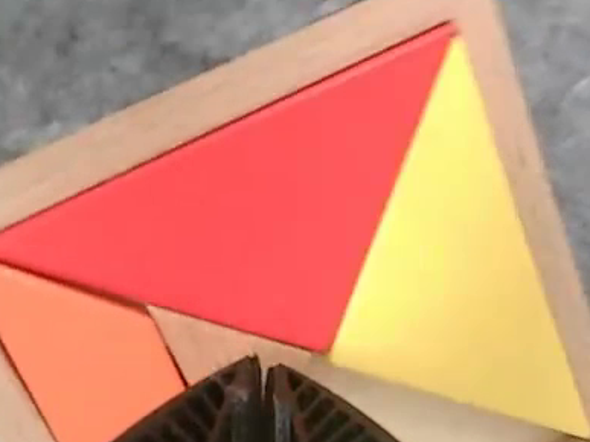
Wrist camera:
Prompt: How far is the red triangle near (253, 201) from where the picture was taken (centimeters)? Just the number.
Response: 13.9

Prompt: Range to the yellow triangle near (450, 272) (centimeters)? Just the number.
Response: 15.3

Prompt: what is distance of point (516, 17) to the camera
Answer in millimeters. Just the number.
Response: 160

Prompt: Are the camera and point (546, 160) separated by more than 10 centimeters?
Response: Yes.

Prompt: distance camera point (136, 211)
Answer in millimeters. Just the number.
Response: 134

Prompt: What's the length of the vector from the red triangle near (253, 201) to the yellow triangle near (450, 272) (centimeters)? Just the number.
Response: 4.7

